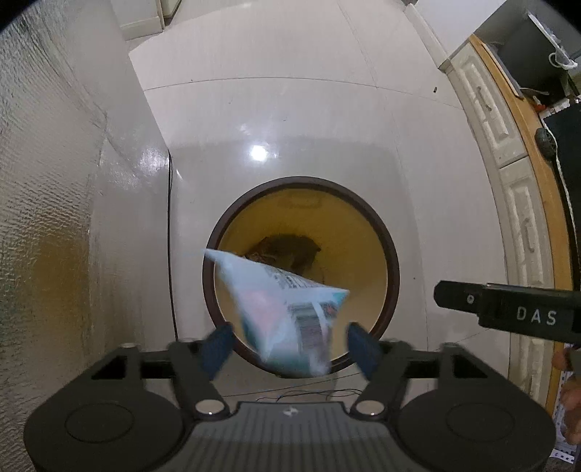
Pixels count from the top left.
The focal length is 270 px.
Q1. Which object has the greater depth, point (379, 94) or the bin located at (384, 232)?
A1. point (379, 94)

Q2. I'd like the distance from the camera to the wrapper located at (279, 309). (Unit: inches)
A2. about 5.0 inches

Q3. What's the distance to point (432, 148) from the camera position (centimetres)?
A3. about 68.8 centimetres

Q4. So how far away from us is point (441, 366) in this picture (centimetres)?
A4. about 7.6 centimetres

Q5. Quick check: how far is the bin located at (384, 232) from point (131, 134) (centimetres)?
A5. about 35.4 centimetres

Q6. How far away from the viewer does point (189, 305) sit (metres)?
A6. about 0.527 metres

